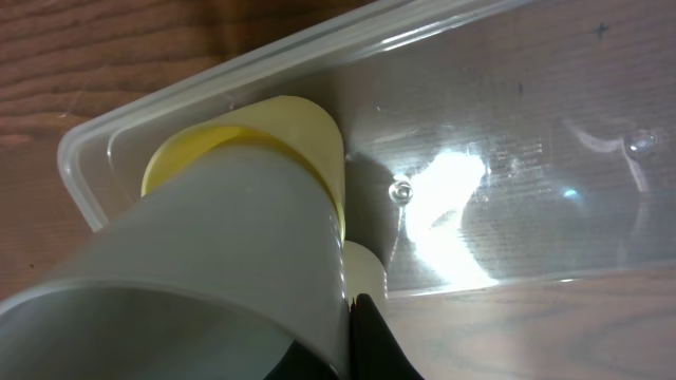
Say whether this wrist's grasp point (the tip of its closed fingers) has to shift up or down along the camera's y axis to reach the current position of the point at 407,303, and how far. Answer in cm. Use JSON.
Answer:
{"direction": "down", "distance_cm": 4.3}

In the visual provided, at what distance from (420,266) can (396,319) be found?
53 millimetres

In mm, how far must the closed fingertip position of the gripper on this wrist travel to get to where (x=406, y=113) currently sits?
119

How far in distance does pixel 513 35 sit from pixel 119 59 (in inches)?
8.27

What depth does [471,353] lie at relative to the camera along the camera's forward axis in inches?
9.92

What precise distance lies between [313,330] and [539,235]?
17.6 centimetres

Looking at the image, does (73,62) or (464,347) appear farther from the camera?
(464,347)

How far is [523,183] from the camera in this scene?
18.6 centimetres

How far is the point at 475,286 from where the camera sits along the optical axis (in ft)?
0.732

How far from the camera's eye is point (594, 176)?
177 millimetres

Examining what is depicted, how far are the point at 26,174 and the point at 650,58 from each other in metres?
0.385

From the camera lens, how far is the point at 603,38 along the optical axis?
0.149m

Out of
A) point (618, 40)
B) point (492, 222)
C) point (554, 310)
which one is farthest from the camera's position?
point (554, 310)

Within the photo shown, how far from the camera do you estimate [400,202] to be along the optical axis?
205mm

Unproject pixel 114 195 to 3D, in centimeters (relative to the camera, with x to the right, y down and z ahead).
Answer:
(-16.2, 0.1, 24.5)

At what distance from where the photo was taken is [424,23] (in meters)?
0.160

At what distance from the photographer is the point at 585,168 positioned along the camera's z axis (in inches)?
6.93

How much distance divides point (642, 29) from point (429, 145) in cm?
10.1

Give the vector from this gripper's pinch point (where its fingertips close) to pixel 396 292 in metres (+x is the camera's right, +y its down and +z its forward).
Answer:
(0.040, 0.035, 0.143)

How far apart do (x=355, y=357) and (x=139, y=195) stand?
23.0cm

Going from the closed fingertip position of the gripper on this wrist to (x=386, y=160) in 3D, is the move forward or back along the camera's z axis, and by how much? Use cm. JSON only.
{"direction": "forward", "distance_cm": 9.9}

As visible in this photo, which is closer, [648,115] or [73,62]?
[648,115]

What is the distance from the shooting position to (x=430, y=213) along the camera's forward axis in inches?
8.06

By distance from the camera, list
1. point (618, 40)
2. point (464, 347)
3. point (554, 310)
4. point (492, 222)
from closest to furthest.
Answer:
point (618, 40) → point (492, 222) → point (554, 310) → point (464, 347)

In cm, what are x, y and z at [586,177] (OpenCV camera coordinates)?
(12.9, -0.8, 17.8)

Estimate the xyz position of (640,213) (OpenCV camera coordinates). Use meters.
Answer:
(0.161, 0.011, 0.182)

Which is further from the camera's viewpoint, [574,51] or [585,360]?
[585,360]
